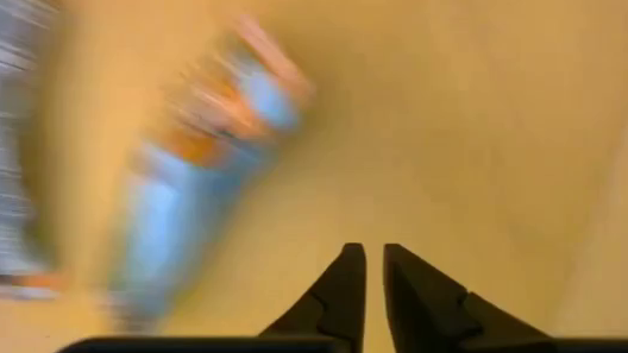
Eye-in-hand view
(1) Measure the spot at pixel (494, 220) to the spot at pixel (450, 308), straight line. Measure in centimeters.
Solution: Somewhere around 6.6 cm.
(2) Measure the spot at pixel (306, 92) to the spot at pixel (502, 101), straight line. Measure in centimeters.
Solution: Somewhere around 6.2 cm.
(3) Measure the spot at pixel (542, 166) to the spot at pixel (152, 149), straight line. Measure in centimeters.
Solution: Somewhere around 13.5 cm.
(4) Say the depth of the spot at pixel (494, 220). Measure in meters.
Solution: Looks like 0.119 m.
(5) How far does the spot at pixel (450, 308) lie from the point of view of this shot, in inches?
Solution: Around 2.5 in.
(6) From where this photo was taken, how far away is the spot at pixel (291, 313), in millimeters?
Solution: I'd estimate 65 mm.
